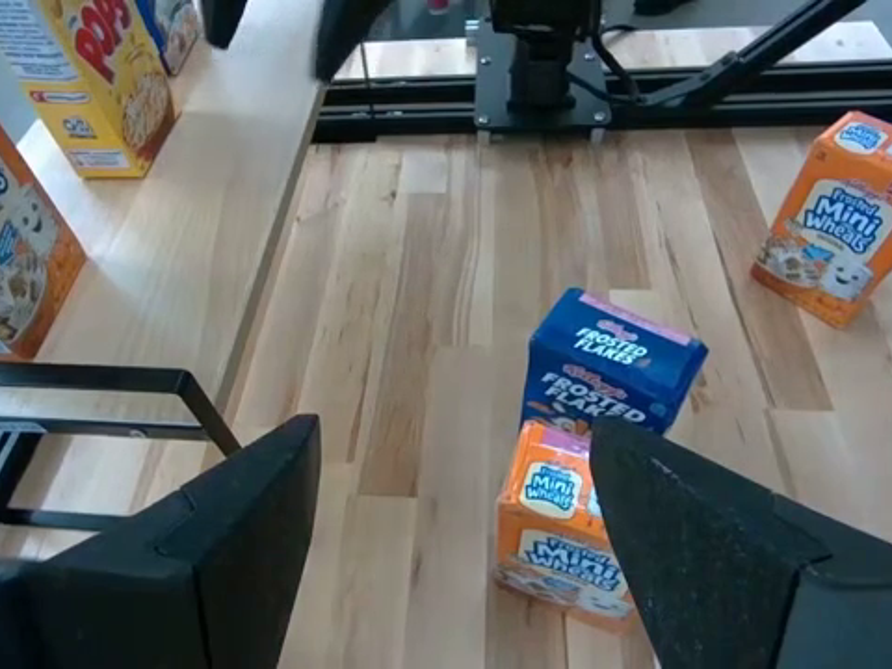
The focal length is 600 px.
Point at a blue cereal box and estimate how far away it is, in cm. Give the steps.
Location: (614, 363)
Edge pixels: (530, 346), (677, 409)
Size in pixels = √((677 - 530)² + (409 - 346)²) = 160 px
Physical size ≈ 7.3 cm
Depth = focal length × physical size / size in pixels = 600 × 7.3 / 160 = 27.4 cm
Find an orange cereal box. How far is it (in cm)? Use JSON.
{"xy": [881, 177], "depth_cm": 34.5}
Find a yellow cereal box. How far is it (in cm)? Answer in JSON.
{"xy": [77, 43], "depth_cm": 29.9}
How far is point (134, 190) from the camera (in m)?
0.354
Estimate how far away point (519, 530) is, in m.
0.265
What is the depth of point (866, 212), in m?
0.364
